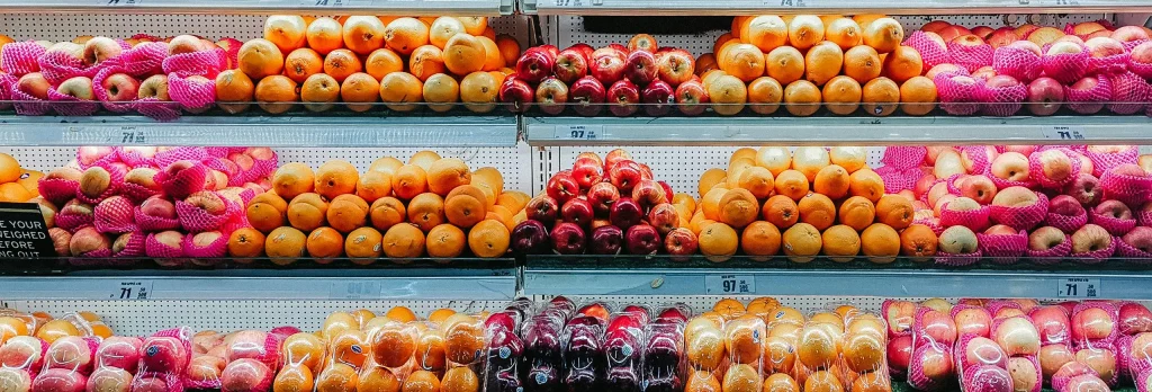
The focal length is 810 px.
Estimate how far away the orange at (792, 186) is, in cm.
215.4
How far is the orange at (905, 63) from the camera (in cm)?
210.9
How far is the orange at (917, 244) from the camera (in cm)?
210.9
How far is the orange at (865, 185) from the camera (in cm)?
214.1
